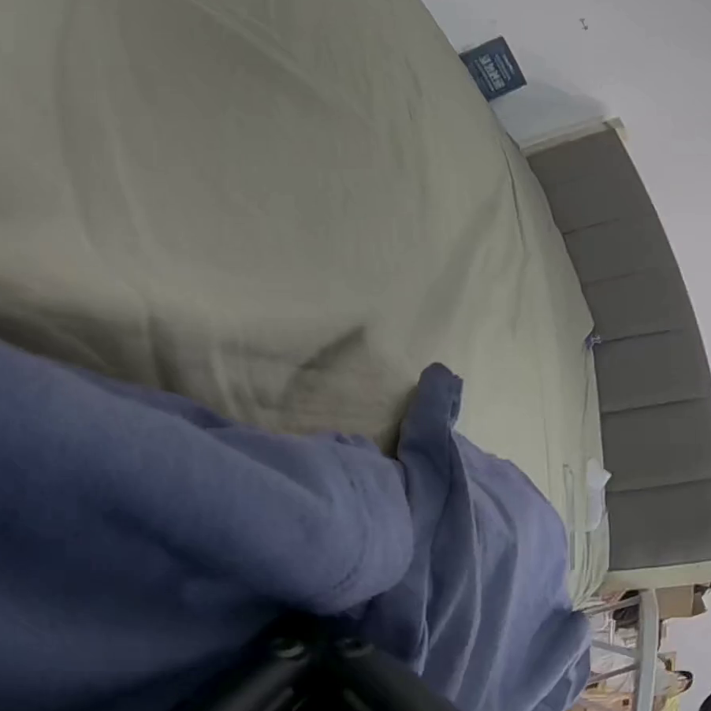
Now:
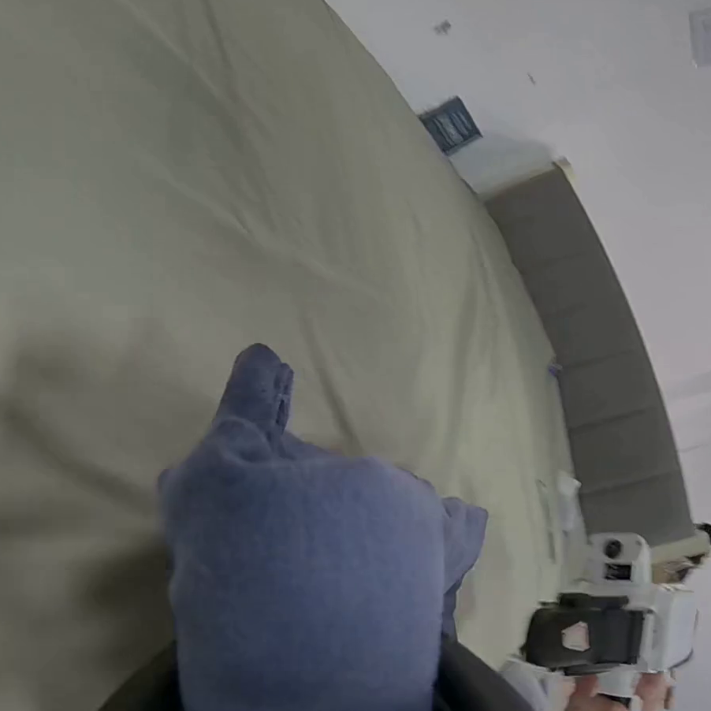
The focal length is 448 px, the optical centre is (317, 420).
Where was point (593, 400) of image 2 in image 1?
[630, 385]
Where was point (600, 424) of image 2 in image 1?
[636, 414]
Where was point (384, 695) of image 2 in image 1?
moved
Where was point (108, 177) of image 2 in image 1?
out of view
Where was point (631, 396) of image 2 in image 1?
[676, 385]
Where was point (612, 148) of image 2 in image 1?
[670, 116]
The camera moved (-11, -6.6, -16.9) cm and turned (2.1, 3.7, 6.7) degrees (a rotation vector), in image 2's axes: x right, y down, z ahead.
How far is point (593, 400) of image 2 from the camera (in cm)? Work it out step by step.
Match in image 1: (630, 385)
Lens distortion: too large to triangulate
Depth ≈ 99.8 cm
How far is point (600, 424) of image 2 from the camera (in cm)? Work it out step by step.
Match in image 1: (636, 414)
Lens distortion: too large to triangulate
Depth ≈ 97.5 cm
